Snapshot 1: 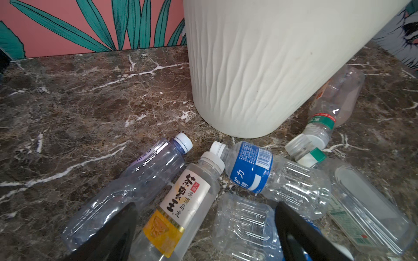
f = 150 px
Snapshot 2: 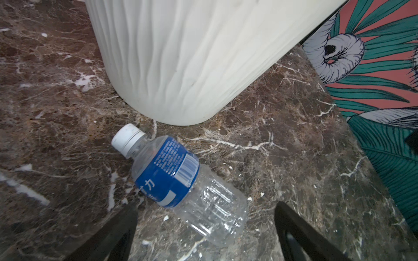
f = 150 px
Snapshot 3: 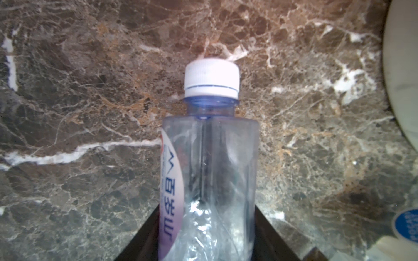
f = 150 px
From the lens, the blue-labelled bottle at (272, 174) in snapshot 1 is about 8 inches away.
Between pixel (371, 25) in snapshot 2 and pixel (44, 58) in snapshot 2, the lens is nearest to pixel (44, 58) in snapshot 2.
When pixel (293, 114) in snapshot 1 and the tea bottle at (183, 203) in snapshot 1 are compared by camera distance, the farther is pixel (293, 114) in snapshot 1.
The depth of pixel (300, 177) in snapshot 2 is 12 inches.
